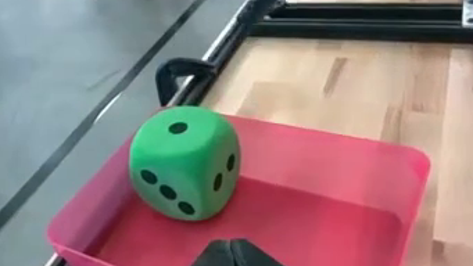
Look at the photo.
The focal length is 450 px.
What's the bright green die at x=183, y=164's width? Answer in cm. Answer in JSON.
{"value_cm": 10.0}
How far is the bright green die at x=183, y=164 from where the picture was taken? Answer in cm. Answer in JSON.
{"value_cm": 37.0}
